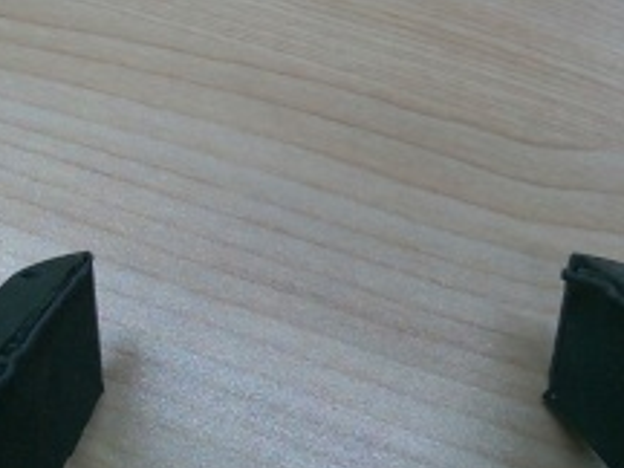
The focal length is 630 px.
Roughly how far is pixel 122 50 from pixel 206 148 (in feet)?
0.113

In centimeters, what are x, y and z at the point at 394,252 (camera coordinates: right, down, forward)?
(1.5, 0.4, 11.8)

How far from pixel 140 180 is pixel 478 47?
0.265 ft

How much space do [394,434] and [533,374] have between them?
26mm

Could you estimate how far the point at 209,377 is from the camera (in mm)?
104

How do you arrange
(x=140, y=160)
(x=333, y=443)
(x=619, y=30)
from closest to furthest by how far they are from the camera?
(x=333, y=443)
(x=140, y=160)
(x=619, y=30)

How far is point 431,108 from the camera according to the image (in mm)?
135

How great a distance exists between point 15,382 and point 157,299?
0.050m

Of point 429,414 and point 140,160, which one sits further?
point 140,160

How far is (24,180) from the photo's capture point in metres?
0.121

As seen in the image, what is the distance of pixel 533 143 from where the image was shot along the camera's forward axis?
0.432ft

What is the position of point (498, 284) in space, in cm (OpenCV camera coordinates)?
(3.3, 0.9, 11.5)

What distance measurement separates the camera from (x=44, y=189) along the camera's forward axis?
0.396ft

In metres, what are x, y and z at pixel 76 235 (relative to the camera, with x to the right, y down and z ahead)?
(-0.045, 0.000, 0.116)

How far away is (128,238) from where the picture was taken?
11.6 cm

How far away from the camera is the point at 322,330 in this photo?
0.110 meters

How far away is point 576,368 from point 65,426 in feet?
0.221

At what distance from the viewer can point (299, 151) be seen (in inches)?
5.04

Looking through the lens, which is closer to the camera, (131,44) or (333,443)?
(333,443)

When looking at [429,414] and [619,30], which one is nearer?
[429,414]

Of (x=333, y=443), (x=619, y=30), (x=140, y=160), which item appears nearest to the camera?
(x=333, y=443)

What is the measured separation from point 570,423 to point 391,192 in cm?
5.1

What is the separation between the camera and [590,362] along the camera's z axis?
8.4cm
